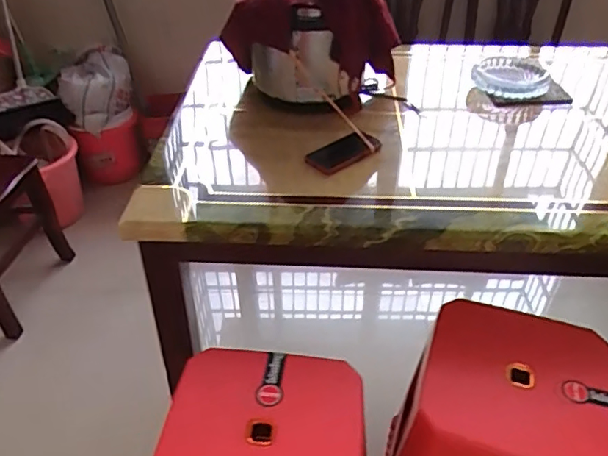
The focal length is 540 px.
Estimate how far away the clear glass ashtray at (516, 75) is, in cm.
141.1
